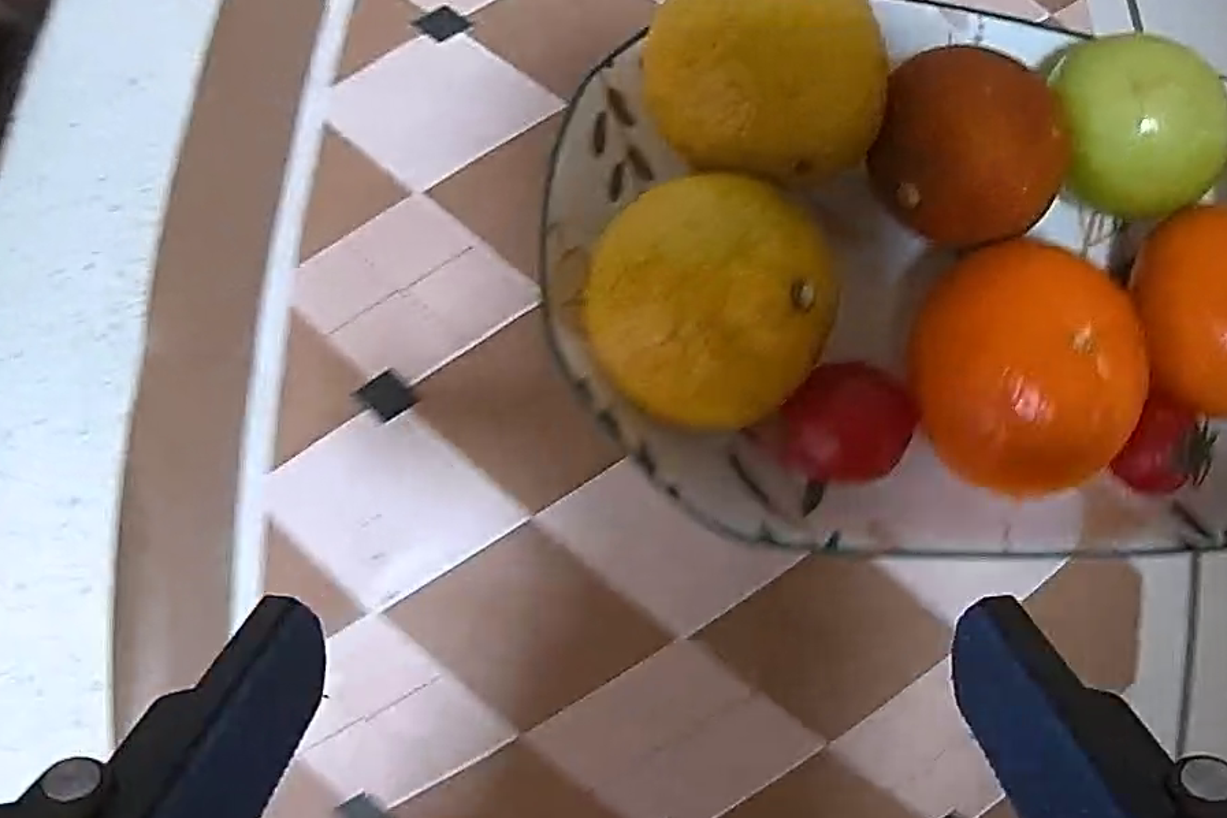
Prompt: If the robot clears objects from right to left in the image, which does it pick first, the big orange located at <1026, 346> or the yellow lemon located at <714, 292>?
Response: the big orange

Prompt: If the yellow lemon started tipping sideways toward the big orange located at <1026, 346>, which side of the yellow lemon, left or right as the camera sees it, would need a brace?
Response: right

